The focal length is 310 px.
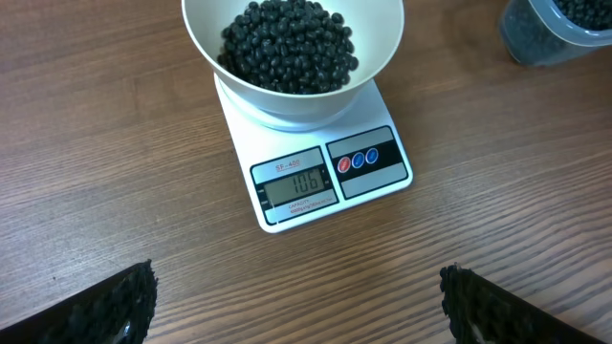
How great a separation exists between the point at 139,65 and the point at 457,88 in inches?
13.61

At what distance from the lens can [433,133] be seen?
1.084 feet

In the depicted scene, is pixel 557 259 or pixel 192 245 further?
pixel 557 259

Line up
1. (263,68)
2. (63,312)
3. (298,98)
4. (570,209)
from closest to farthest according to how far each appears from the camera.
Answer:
(63,312)
(298,98)
(263,68)
(570,209)

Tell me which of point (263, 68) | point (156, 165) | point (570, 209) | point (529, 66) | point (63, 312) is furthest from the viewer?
point (529, 66)

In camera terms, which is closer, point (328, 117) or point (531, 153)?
point (328, 117)

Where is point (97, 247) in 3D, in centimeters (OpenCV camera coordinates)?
(-18.0, 6.5, 26.4)

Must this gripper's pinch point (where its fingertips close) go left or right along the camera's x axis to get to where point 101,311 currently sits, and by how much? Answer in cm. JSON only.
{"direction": "left", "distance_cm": 4.7}

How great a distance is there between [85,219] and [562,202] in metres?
0.467

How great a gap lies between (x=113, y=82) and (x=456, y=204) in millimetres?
365

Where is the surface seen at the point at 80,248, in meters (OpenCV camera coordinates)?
(-0.193, 0.065, 0.262)

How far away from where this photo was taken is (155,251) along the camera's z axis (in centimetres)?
26.8

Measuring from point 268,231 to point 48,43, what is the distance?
0.298 metres

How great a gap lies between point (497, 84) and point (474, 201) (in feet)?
0.487

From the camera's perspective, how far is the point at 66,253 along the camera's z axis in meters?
0.260

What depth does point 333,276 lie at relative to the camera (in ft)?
0.912

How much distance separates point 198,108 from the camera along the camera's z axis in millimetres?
310

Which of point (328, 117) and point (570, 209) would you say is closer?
point (328, 117)

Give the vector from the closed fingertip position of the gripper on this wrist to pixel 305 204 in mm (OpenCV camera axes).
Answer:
(0, -5, 181)

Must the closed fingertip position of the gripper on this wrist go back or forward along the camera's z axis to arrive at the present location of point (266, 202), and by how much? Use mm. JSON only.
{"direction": "forward", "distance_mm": 176}

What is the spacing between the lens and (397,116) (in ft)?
1.089

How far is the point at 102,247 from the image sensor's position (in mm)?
264

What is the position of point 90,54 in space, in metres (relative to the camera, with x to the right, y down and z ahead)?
(-0.222, -0.121, 0.315)

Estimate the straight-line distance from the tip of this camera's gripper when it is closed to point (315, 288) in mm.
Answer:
191

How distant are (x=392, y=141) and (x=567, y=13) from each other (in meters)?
0.215

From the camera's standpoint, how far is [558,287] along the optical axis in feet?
0.976

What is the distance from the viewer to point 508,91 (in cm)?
35.7
